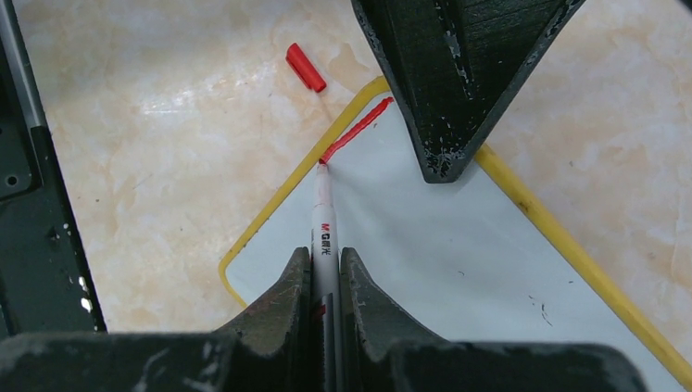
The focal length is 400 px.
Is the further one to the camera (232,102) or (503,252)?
(232,102)

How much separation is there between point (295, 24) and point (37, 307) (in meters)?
0.302

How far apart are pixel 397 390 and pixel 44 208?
369mm

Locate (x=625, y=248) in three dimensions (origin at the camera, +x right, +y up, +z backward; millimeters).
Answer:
(232, -44, -331)

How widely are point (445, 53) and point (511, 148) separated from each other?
0.234 m

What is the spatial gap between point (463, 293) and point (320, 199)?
3.39 inches

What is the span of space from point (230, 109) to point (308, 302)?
0.263 metres

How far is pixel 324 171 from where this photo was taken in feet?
0.592

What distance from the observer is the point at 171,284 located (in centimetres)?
31.2

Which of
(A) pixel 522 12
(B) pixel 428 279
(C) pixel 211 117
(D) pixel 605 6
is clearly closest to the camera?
(A) pixel 522 12

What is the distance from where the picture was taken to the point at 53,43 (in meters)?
0.319

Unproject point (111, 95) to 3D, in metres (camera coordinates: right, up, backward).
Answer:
(-0.189, 0.081, -0.319)

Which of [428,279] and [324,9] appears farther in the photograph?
[324,9]

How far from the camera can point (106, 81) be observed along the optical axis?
319 mm

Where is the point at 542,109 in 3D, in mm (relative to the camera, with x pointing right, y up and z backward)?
(163, 72, -335)

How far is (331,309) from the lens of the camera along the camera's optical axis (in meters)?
0.111

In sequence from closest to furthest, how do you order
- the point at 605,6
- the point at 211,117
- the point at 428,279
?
the point at 428,279, the point at 211,117, the point at 605,6

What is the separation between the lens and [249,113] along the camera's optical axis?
0.323m

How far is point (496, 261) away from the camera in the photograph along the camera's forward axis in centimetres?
16.6

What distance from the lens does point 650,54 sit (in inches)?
13.48

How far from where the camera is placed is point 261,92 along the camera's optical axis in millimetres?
324

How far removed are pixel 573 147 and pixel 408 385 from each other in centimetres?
35.9

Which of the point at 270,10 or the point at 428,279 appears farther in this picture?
the point at 270,10
